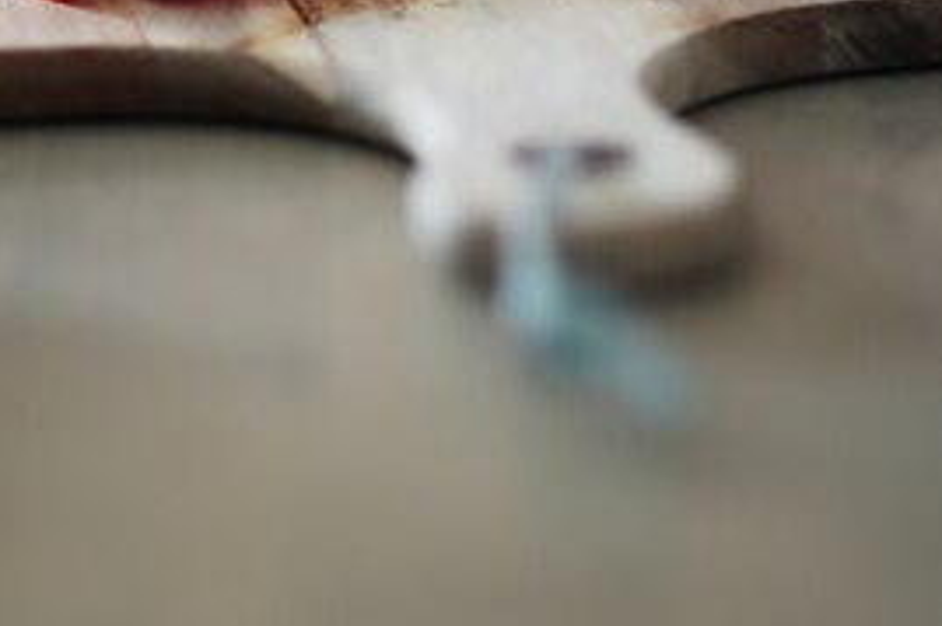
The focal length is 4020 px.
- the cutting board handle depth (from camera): 644 mm
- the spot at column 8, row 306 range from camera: 633 mm
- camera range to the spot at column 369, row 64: 701 mm
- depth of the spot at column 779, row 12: 726 mm
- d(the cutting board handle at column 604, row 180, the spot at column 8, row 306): 97 mm
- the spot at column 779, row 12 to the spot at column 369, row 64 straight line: 80 mm
